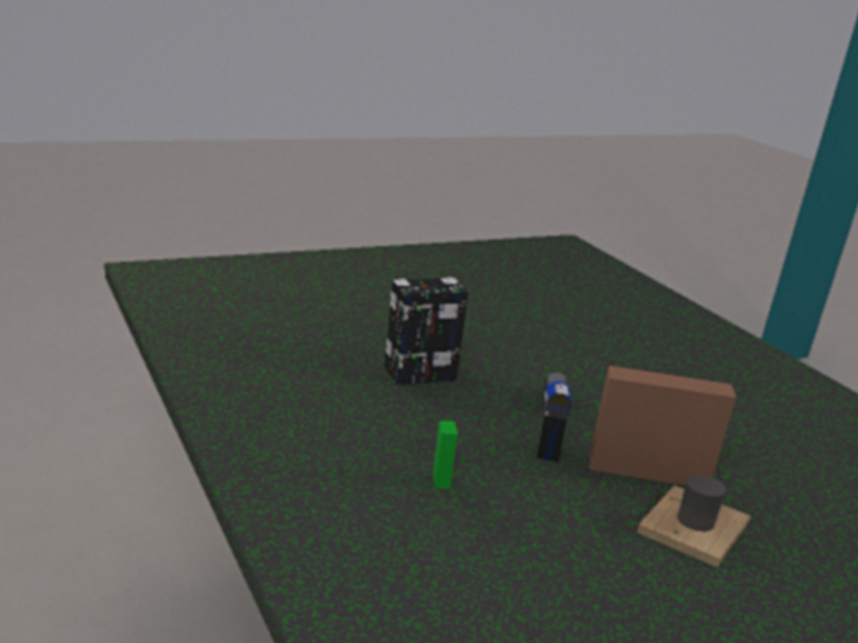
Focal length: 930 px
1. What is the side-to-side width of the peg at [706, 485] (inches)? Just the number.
1.6
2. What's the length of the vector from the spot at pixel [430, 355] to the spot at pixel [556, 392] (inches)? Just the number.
6.9
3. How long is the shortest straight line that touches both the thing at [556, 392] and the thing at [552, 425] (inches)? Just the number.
3.3
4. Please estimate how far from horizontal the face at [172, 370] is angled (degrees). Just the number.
0
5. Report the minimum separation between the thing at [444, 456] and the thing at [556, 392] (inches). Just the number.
8.7
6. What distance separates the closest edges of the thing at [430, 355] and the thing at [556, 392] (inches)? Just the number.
4.7
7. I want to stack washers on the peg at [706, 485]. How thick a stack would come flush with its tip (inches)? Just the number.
1.8
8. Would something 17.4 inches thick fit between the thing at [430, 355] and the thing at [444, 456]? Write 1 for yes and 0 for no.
0
